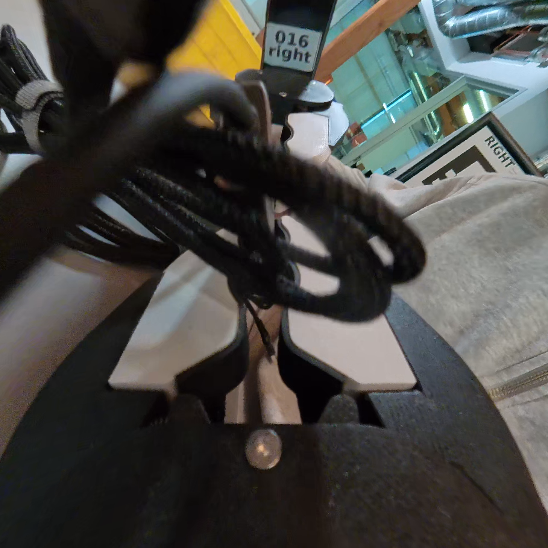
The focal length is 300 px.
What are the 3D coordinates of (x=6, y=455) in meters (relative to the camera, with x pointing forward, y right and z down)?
(0.056, -0.047, 0.031)

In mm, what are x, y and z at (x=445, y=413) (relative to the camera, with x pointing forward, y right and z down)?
(63, 33, 26)

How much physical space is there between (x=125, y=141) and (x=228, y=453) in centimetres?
5.1

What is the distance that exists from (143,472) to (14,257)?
38mm

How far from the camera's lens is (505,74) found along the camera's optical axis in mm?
2833

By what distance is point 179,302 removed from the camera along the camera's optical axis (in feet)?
0.275

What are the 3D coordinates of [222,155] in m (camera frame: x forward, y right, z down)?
(0.048, -0.009, -0.020)

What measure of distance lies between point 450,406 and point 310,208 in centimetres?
4.8

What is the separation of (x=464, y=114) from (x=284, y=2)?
4590mm

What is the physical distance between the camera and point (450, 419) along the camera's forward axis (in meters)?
0.062

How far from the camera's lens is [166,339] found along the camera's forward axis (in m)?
0.075

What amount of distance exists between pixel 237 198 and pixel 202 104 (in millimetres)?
20

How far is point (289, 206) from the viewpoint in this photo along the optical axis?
5.7 centimetres

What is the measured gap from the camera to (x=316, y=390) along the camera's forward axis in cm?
7.4

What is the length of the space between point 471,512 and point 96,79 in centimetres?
8.4

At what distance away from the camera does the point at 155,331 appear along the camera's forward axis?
0.076m

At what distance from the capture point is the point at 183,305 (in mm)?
83

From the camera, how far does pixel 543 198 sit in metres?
0.299
